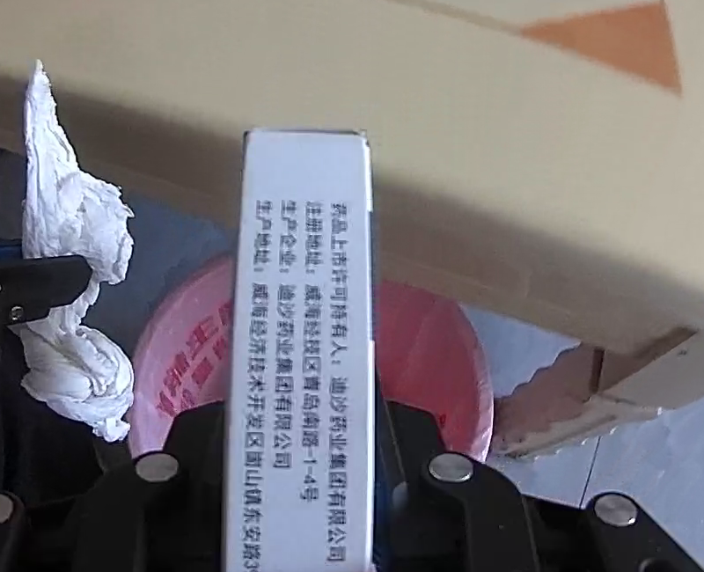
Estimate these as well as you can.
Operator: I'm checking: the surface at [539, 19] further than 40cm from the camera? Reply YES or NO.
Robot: NO
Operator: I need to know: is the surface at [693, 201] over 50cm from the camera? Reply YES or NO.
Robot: NO
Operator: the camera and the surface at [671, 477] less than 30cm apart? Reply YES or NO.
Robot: NO
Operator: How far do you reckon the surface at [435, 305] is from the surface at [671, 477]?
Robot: Measured point to point, the surface at [435, 305] and the surface at [671, 477] are 48.7cm apart.
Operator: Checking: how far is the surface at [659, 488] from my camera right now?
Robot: From the viewpoint of this photo, the surface at [659, 488] is 59.7cm away.
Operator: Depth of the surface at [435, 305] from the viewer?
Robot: Relative to the camera, the surface at [435, 305] sits at a depth of 40.2cm.
